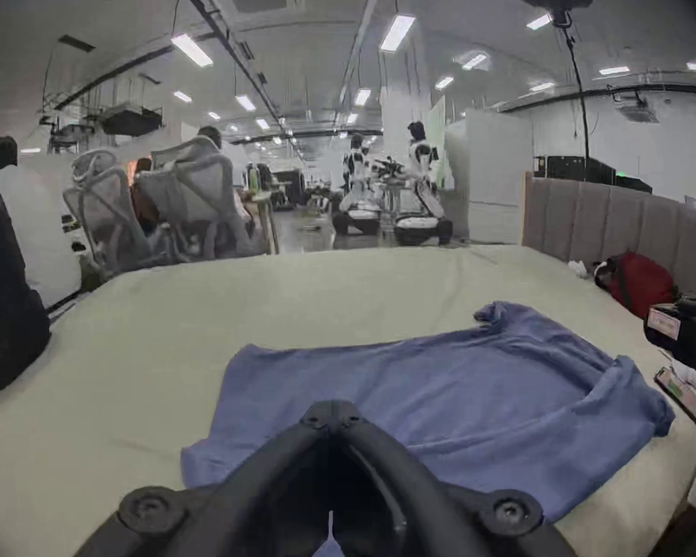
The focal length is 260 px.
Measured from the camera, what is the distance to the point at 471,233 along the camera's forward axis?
3095 mm

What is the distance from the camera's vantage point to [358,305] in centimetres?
56.9

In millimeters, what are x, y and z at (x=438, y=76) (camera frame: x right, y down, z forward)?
(2317, -4984, 4980)

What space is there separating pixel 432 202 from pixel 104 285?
10.533 ft

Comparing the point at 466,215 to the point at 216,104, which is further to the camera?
the point at 216,104

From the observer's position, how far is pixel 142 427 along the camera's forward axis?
0.223 metres

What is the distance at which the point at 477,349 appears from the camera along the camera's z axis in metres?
0.388

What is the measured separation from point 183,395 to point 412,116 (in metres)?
6.195

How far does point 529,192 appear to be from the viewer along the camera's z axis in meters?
1.039

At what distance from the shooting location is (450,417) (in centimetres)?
26.4

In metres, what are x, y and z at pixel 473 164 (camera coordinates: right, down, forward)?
(1.552, -1.400, 2.791)

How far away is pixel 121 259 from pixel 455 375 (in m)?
1.626

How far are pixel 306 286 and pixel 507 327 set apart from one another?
1.595 feet

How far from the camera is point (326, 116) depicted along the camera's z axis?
608.1cm

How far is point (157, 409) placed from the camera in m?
0.258

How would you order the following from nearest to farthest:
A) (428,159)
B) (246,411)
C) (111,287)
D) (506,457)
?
(506,457)
(246,411)
(111,287)
(428,159)

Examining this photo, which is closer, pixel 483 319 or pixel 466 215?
pixel 483 319

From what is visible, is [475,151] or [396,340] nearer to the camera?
[396,340]

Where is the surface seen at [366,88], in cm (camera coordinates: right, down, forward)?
(55.2, -486.2, 554.2)

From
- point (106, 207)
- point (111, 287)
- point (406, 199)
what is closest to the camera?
point (111, 287)

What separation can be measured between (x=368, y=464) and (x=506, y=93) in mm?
8210

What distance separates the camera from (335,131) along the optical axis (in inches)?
244.13

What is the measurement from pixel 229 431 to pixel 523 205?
143.6 centimetres
